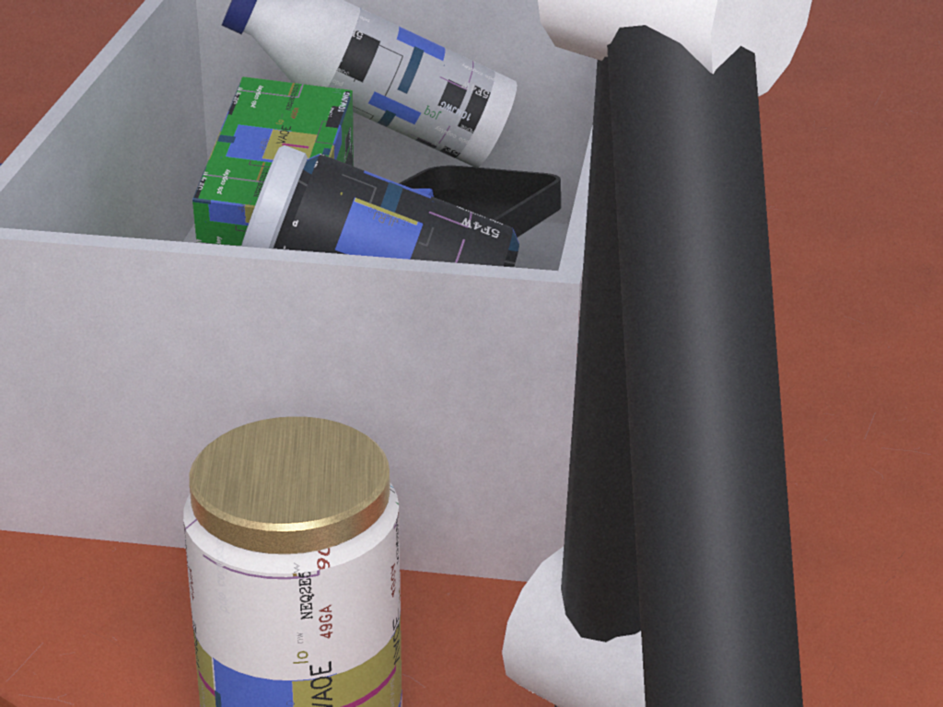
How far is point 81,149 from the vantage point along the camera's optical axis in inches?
39.82

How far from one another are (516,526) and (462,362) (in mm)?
95

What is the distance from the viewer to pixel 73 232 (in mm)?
1009

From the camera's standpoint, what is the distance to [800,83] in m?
1.470

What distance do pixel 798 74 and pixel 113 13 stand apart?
0.587 meters

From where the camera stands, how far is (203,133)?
1.248 m

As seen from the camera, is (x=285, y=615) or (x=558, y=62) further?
(x=558, y=62)

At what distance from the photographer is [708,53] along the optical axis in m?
0.549

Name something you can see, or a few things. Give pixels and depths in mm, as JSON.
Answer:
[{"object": "bottle", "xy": [383, 72], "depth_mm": 1088}]

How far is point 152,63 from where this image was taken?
1.124 m

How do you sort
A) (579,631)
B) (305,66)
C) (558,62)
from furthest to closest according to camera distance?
(558,62), (305,66), (579,631)

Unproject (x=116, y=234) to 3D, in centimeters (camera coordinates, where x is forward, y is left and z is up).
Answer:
(108.3, 20.9, 7.0)

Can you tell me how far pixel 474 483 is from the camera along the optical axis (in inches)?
35.01

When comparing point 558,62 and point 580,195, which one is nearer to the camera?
point 580,195

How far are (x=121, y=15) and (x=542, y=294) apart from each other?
871 millimetres

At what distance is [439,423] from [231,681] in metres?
0.173

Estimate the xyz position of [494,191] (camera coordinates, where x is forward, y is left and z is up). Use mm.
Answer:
(1133, -14, 99)

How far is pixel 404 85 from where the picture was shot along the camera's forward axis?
109.1cm
